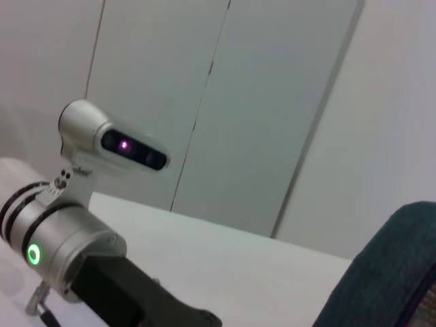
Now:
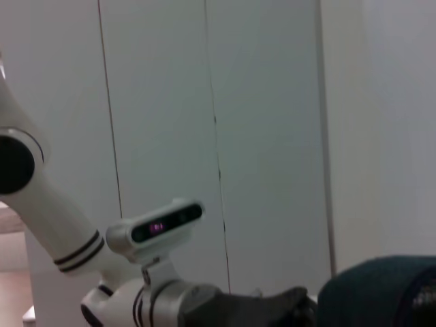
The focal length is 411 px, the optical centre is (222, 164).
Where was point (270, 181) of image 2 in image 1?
[252, 101]
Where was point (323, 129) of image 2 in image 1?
[332, 67]
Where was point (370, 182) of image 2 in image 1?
[356, 142]
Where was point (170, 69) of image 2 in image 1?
out of view
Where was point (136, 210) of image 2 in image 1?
[98, 77]
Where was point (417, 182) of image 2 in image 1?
[411, 160]
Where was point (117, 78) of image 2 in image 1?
out of view
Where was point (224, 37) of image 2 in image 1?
out of view
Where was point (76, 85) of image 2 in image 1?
out of view
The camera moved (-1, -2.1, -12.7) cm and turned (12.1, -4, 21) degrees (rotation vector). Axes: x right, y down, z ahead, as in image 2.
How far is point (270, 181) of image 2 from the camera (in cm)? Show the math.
Same point in image 1: (252, 101)
Lens distortion: small
Corrected for the turn = (252, 101) rotated by (-12.1, 4, -21) degrees = (271, 175)
Shift in y = 175 - 181 = -6 px, too small to triangulate
Estimated depth ~ 125.2 cm
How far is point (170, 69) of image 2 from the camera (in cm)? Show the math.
Same point in image 1: out of view, so can't triangulate
Estimated depth ~ 120.6 cm
